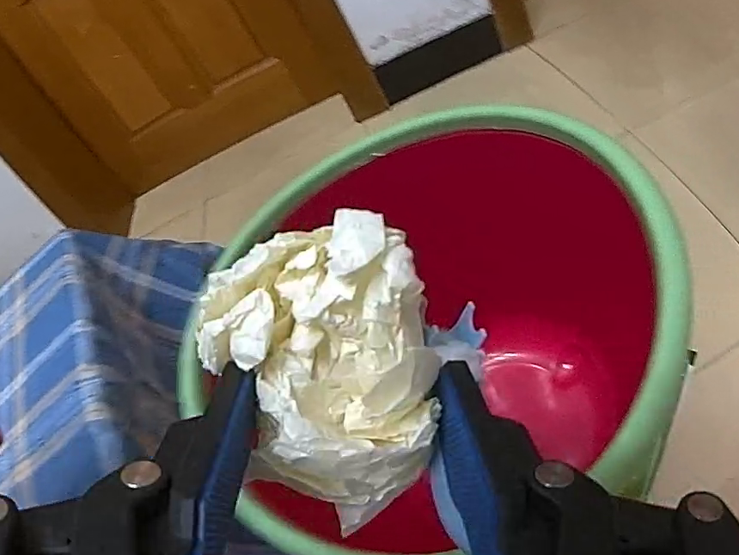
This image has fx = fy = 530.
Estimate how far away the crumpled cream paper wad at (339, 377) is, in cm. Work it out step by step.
True span ~ 6.7 cm
Endpoints: (273, 238), (397, 496)
Span in pixels = sqrt((397 - 273)**2 + (496 - 238)**2) = 286 px
Distance = focal length * true span / span in pixels = 530 * 6.7 / 286 = 12.4 cm
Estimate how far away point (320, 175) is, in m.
0.32
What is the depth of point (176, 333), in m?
0.47
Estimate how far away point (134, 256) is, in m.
0.49
